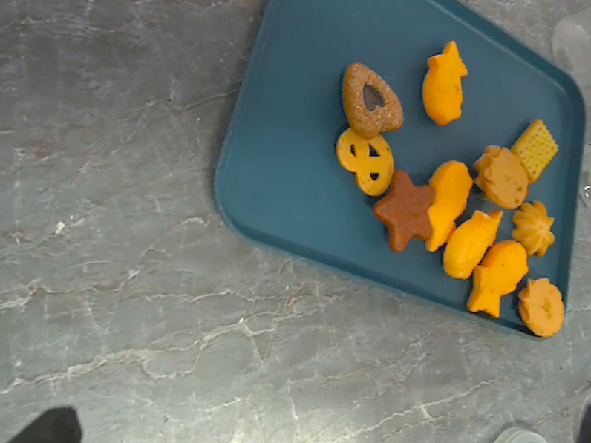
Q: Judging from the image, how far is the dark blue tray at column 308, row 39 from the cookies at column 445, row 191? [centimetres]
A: I get 13.8 centimeters.
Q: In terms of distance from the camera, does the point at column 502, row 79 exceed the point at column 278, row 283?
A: Yes
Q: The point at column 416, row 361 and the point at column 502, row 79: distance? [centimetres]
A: Approximately 22.3 centimeters.
